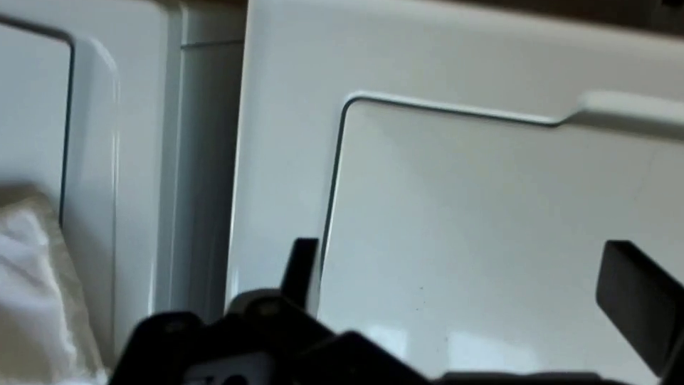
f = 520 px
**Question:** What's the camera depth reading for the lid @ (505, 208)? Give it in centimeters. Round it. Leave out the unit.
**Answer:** 45

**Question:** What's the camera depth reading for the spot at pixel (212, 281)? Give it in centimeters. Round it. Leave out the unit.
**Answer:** 57

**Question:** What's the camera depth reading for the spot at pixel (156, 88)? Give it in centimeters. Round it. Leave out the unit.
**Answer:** 44

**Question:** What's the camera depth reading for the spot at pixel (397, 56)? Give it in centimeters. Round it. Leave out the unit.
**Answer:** 42

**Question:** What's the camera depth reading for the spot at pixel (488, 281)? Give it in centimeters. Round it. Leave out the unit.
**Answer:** 47

